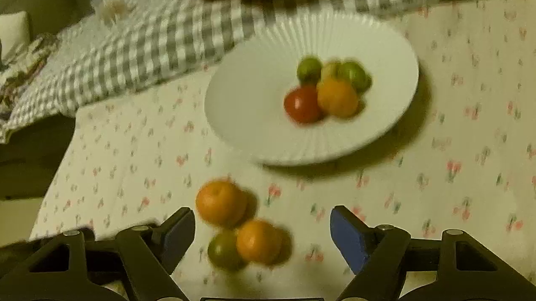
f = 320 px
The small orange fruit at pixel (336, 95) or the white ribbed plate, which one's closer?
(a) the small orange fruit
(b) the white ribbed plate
a
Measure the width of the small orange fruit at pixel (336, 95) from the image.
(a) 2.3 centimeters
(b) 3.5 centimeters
b
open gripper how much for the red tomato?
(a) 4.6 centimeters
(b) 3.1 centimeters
b
